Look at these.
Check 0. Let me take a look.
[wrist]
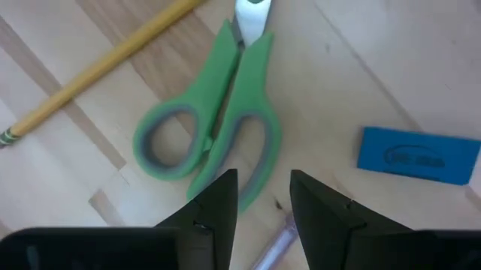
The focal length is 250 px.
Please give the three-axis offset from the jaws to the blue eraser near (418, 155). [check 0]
7cm to the right, 1cm up and 0cm forward
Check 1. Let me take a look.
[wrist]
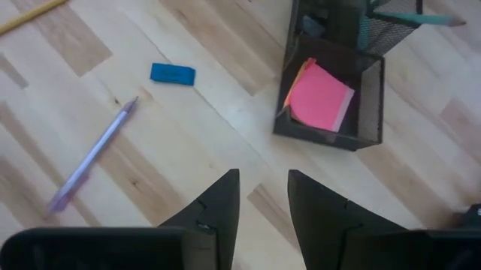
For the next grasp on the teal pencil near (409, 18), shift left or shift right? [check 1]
right
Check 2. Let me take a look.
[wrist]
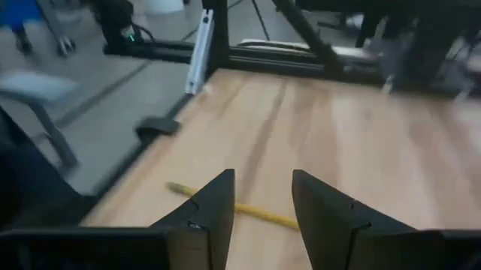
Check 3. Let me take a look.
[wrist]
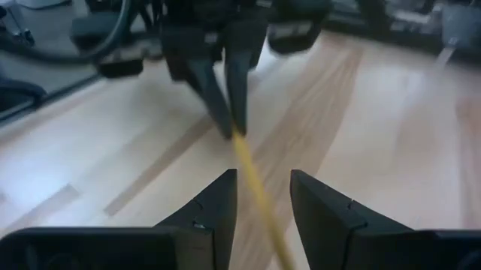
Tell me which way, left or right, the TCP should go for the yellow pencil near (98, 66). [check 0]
left
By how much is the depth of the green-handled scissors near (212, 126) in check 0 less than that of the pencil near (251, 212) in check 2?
11cm
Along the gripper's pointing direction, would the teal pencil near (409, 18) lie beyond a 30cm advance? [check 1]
no
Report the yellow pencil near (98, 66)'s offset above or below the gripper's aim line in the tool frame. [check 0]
4cm up
